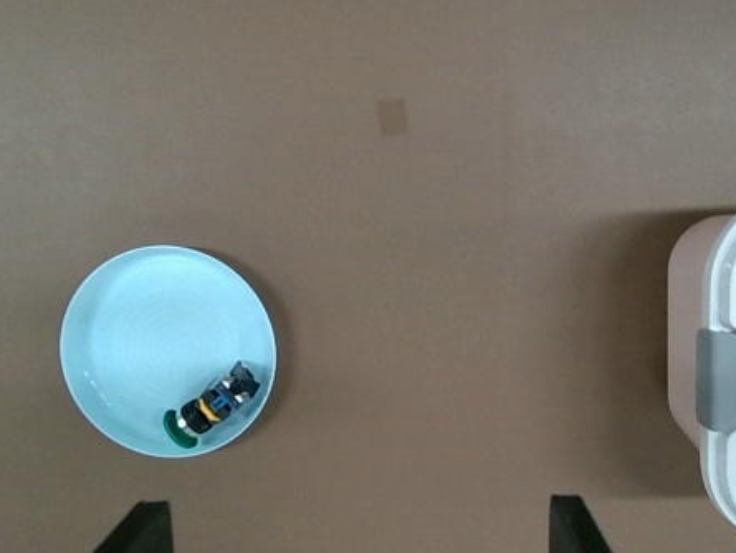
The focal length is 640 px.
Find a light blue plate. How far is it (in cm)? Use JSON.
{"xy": [144, 336], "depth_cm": 55.8}
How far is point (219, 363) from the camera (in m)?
0.56
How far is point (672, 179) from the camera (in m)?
0.54
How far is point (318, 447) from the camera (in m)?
0.57
